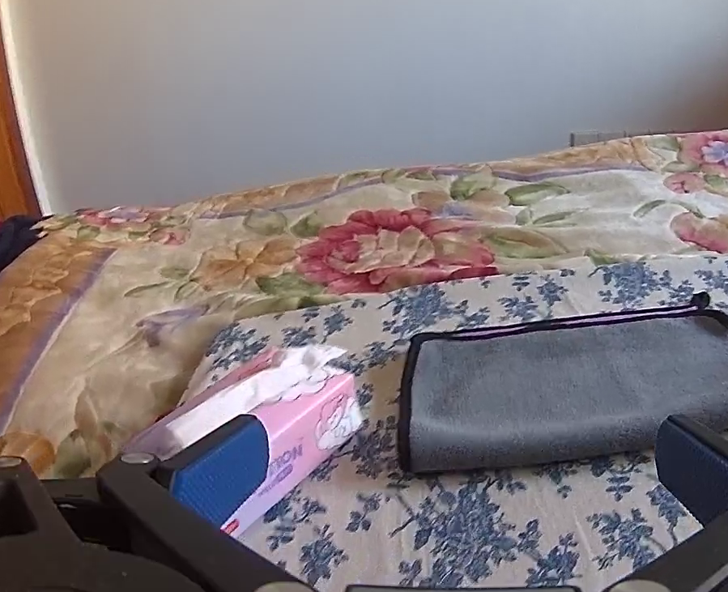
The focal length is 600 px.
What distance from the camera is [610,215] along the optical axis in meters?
0.80

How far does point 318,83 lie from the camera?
1677 mm

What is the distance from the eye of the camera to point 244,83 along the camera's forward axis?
66.21 inches

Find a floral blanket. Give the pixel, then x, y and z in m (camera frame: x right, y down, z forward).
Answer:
(379, 237), at (0.021, -0.081, 0.846)

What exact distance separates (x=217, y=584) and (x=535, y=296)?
0.57 m

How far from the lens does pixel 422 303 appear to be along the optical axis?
0.63 meters

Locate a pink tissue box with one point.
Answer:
(274,432)

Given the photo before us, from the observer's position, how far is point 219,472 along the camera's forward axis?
0.12 meters

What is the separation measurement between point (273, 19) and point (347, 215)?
38.20 inches

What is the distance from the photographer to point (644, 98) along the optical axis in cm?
162.5

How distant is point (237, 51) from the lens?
1.64m

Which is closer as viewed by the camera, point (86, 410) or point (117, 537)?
point (117, 537)

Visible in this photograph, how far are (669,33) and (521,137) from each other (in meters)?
0.57

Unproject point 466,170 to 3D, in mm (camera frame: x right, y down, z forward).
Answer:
(169, -212, 992)

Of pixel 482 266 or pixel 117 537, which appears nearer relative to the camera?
pixel 117 537

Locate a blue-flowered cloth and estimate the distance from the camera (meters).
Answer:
[475, 530], 0.350 meters

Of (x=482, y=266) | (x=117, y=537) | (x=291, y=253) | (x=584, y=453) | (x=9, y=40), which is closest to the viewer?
(x=117, y=537)

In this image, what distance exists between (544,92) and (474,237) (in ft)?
3.45

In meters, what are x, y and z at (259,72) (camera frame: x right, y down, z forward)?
(-0.321, -0.643, 1.663)

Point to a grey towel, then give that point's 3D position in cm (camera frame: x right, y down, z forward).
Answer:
[582,392], at (16.6, 7.5, 43.9)

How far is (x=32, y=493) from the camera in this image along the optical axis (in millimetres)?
85
